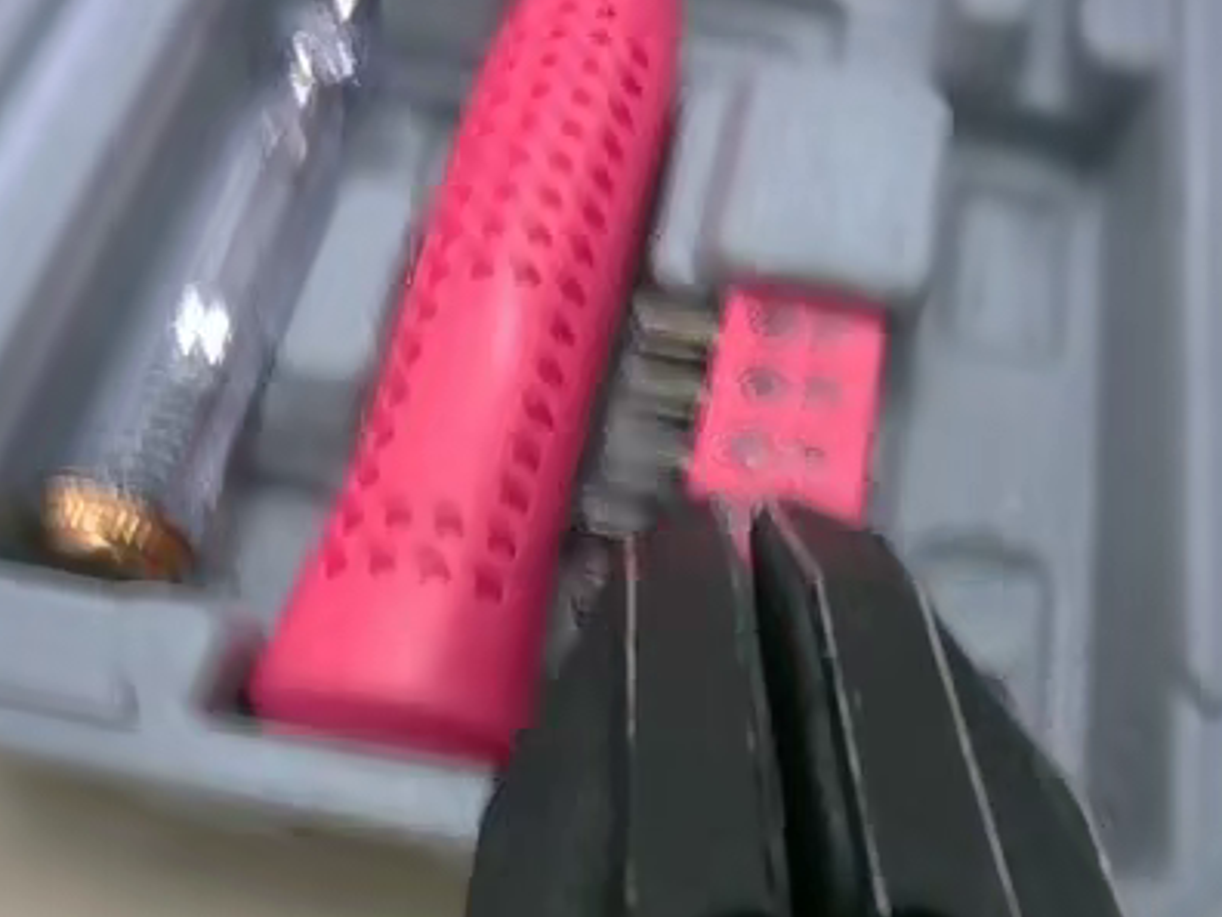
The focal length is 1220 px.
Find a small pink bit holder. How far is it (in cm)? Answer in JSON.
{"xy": [782, 396], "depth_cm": 11.3}
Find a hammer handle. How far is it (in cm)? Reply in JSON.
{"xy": [492, 365], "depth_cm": 11.0}
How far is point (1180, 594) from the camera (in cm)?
10.4
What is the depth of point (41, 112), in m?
0.11
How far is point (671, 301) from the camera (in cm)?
12.1
